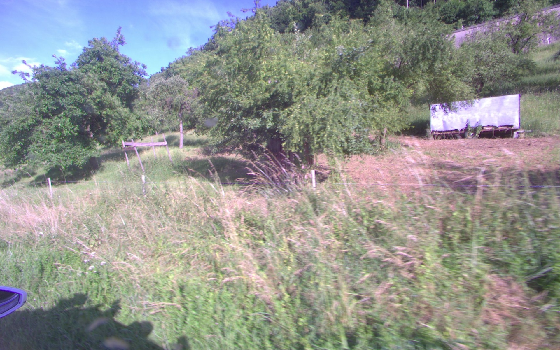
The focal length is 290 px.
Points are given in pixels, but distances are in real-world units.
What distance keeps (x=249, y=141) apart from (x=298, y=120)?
3.00 metres

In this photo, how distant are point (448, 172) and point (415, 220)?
858 centimetres

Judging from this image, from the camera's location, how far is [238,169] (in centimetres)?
1445

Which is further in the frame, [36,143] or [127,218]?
[36,143]

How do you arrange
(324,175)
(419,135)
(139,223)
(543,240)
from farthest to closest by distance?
1. (419,135)
2. (324,175)
3. (139,223)
4. (543,240)

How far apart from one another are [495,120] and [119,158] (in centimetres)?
2517

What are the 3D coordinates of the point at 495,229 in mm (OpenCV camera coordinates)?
(2574, 563, 3428)

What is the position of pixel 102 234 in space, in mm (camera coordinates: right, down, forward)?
(-3746, 1095, 6031)

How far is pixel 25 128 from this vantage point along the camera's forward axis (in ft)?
48.0

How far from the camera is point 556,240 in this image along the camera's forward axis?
3.16 meters

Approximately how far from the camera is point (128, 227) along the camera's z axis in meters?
5.77

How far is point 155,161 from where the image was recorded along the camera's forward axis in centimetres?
1502

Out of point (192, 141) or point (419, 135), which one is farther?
point (192, 141)

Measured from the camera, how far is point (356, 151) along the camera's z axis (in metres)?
9.11

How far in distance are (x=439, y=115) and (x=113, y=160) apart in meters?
23.3

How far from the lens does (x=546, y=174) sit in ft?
32.4

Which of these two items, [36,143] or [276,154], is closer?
[276,154]

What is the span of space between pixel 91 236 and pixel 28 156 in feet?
45.9

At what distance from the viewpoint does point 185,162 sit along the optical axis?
16.0 meters

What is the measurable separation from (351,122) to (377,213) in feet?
7.73

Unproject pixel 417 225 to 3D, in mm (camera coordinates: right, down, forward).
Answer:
(1889, 595, 3932)

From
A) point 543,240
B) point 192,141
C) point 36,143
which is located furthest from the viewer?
point 192,141

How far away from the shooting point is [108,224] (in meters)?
5.53
